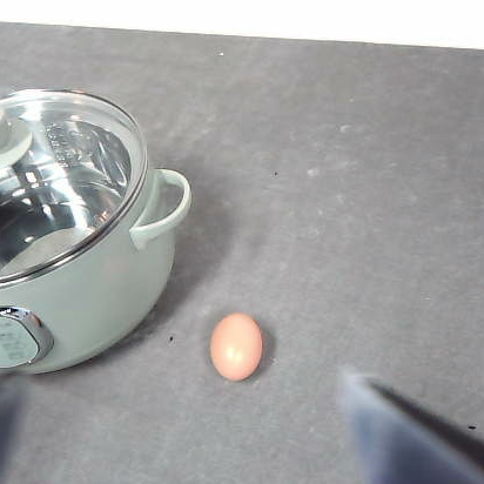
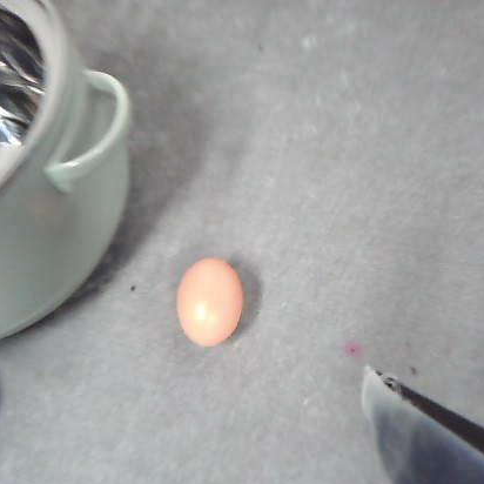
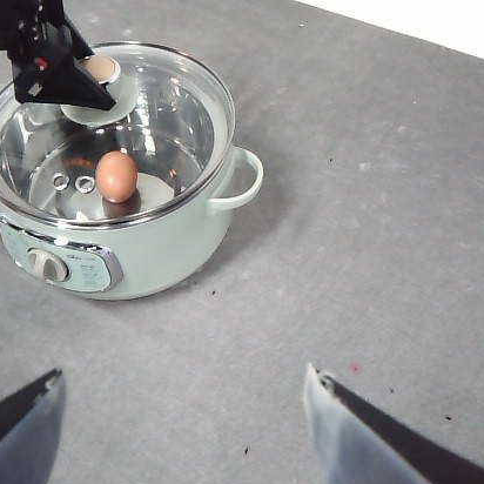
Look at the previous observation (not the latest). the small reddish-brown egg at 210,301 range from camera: 0.329m
